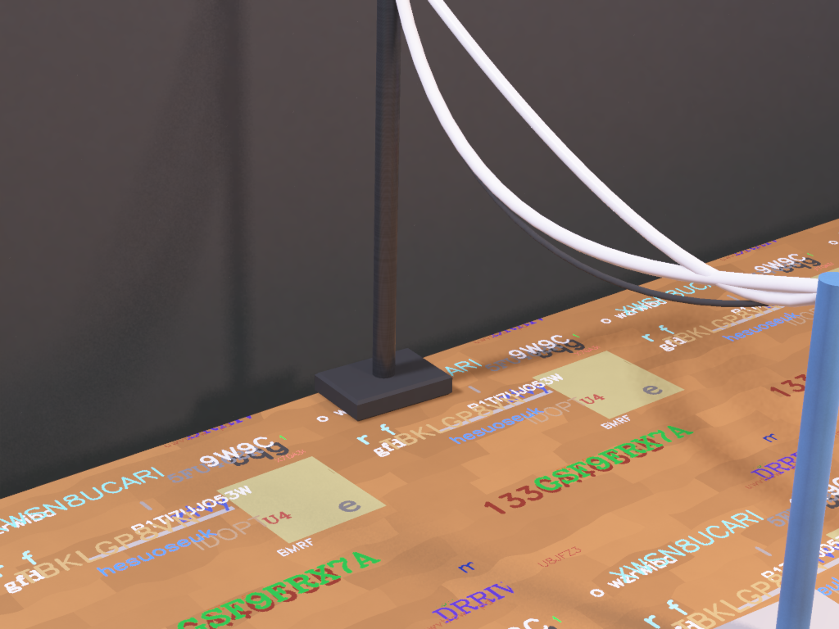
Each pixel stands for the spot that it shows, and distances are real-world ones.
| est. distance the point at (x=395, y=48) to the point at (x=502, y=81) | 0.109 m |
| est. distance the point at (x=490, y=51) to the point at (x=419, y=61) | 0.286 m |
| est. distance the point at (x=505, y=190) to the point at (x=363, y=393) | 0.200 m |
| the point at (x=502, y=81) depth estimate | 1.029 m |
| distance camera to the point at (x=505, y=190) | 1.052 m |
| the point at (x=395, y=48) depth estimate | 1.115 m |
